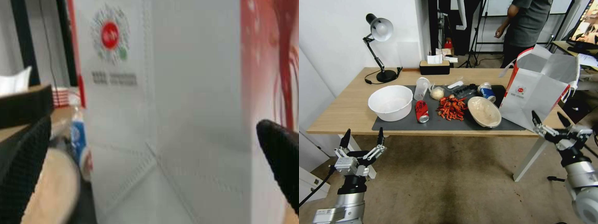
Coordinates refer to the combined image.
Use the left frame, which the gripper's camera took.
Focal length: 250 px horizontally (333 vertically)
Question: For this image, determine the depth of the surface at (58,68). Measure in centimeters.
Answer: Roughly 133 centimeters.

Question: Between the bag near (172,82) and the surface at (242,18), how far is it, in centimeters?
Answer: Roughly 6 centimeters.

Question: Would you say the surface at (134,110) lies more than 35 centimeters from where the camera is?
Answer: No.

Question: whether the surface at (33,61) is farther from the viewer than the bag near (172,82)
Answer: Yes.

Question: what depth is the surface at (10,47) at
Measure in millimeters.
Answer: Roughly 933 millimeters.

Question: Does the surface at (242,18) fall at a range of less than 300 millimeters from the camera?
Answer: Yes.

